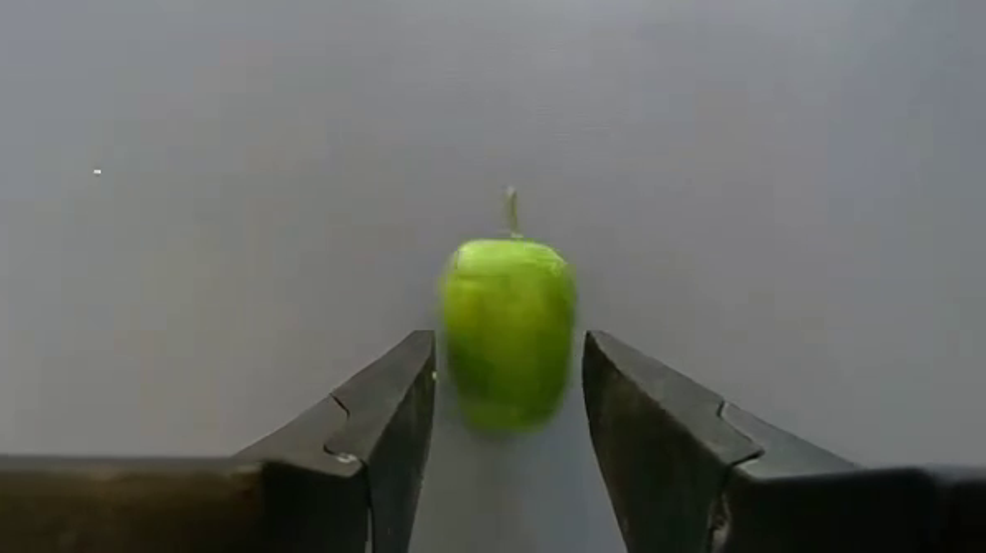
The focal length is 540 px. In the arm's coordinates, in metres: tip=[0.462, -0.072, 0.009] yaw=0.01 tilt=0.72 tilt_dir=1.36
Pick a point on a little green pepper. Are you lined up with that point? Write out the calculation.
Little green pepper: at (506, 327)
Spot straight below the gripper: (511, 356)
Offset right in the picture ~ -0.002 m
Offset up in the picture ~ 0.006 m
Picture right, in the arm's axes = (cos(yaw), sin(yaw)) = (cos(0.01), sin(0.01)) = (1.000, 0.010)
Picture up, in the arm's axes = (-sin(yaw), cos(yaw)) = (-0.010, 1.000)
Move = offset right * picture right + offset up * picture up = -0.002 * (1.000, 0.010) + 0.006 * (-0.010, 1.000) = (-0.002, 0.006) m
Goal = tip + move = (0.462, -0.072) + (-0.002, 0.006) = (0.460, -0.066) m
Distance to move = sqrt((-0.002)**2 + 0.006**2) = 0.006 m
Lined up (within 0.02 m)? 0.006 < 0.02, so yes
